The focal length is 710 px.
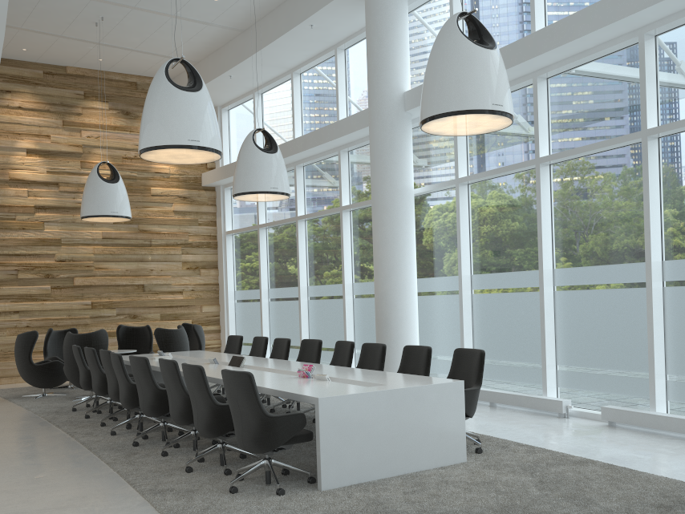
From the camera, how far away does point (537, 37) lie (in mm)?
8515

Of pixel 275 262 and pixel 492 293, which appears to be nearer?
pixel 492 293

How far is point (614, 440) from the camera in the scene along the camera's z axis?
6.95 m

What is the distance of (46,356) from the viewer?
13.3 m

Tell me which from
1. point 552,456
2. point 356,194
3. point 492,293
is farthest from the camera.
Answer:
point 356,194

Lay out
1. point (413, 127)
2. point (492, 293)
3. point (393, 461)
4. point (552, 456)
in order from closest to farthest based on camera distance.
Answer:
point (393, 461) < point (552, 456) < point (492, 293) < point (413, 127)

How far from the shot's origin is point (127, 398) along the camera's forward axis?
810cm

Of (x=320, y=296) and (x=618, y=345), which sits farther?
(x=320, y=296)

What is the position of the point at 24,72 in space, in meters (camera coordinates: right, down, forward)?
(-6.61, -3.82, 15.22)

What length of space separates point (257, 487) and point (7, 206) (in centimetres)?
1146

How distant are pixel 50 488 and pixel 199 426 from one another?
1296mm

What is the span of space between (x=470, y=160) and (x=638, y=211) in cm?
303

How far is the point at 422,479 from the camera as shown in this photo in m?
5.65

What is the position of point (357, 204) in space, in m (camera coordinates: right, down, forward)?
(0.26, -0.91, 12.61)

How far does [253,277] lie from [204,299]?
1511mm

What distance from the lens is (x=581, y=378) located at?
8512 millimetres

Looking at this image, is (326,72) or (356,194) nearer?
(356,194)

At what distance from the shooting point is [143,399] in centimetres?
757

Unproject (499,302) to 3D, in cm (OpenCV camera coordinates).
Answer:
(218, 63, 980)

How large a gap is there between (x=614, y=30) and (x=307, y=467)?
5588 mm

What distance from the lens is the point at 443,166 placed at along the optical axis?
35.7 feet

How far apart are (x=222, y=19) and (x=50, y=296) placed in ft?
22.2

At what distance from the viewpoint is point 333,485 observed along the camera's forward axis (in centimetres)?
549
